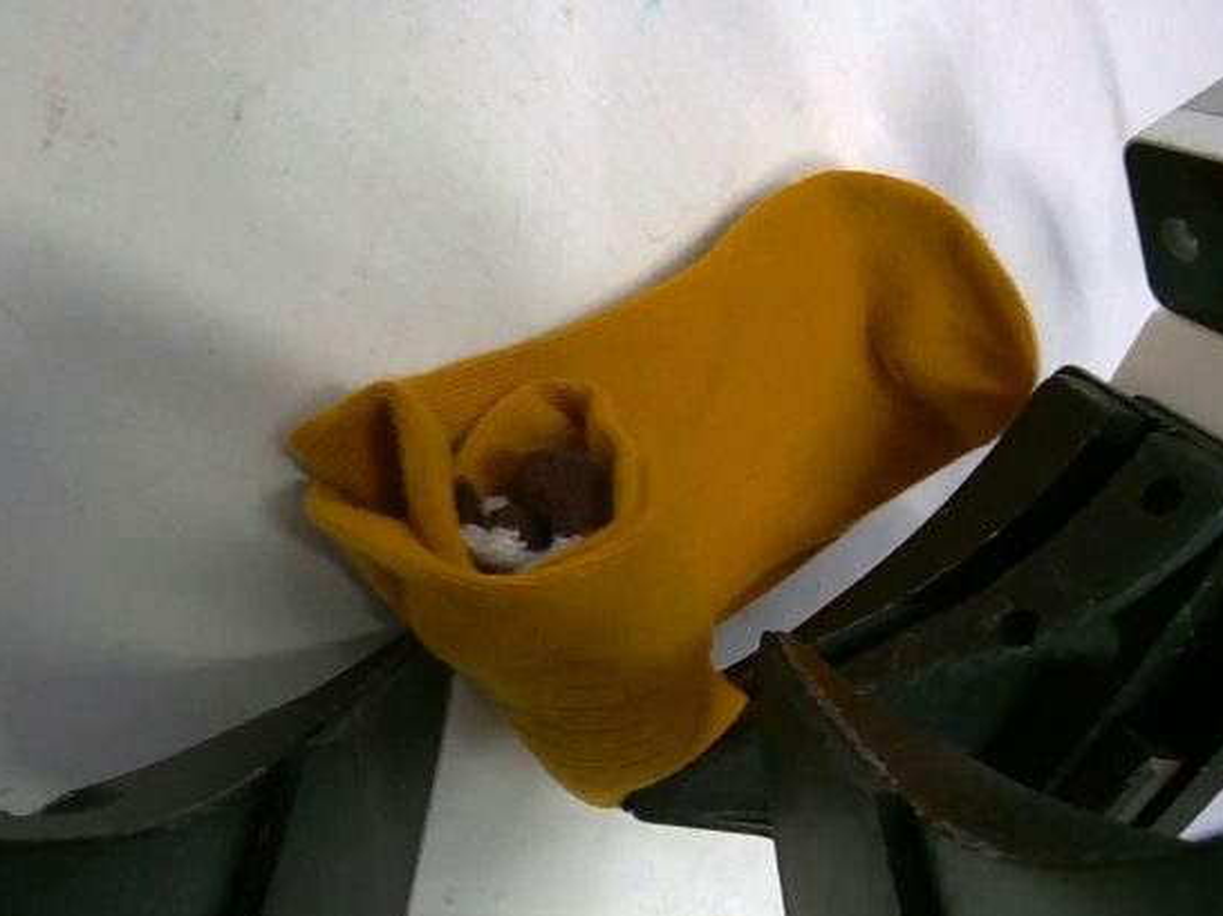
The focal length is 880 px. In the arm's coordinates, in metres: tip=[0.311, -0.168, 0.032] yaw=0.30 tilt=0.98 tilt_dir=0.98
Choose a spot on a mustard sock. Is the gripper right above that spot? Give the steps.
Mustard sock: pixel (845, 346)
Going straight down, the gripper lands at: (510, 610)
Gap right in the image ~ 0.094 m
Gap up in the image ~ 0.042 m
Image right, in the arm's axes = (cos(yaw), sin(yaw)) = (cos(0.30), sin(0.30)) = (0.955, 0.296)
Image up, in the arm's axes = (-sin(yaw), cos(yaw)) = (-0.296, 0.955)
Move = gap right * image right + gap up * image up = 0.094 * (0.955, 0.296) + 0.042 * (-0.296, 0.955) = (0.077, 0.068) m
Target = tip + move = (0.311, -0.168) + (0.077, 0.068) = (0.388, -0.100) m
Distance to move = sqrt(0.077**2 + 0.068**2) = 0.103 m
Lined up (within 0.02 m)? 0.103 >= 0.02, so no
